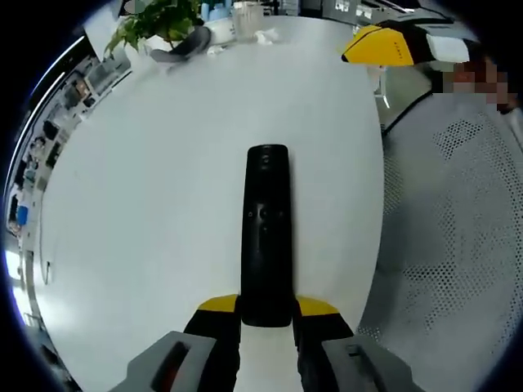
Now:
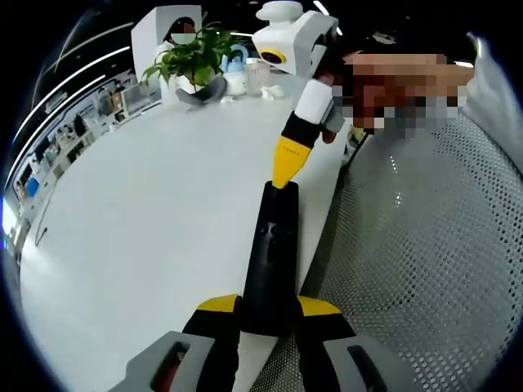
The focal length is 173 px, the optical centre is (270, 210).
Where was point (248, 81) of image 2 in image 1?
[238, 26]
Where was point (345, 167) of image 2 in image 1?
[386, 132]
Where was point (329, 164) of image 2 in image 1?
[369, 127]
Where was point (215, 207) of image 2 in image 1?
hidden
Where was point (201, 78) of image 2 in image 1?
[178, 33]
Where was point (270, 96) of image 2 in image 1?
[268, 40]
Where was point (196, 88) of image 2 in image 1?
[173, 44]
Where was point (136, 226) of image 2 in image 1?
[156, 244]
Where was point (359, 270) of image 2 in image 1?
[415, 256]
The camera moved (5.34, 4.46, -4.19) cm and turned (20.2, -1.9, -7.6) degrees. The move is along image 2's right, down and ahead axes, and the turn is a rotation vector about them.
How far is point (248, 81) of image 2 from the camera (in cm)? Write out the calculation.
Same point in image 1: (238, 26)
Lens distortion: too large to triangulate
Depth ≈ 43.8 cm
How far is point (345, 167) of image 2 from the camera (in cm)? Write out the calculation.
Same point in image 1: (386, 132)
Lens distortion: too large to triangulate
Depth ≈ 22.3 cm
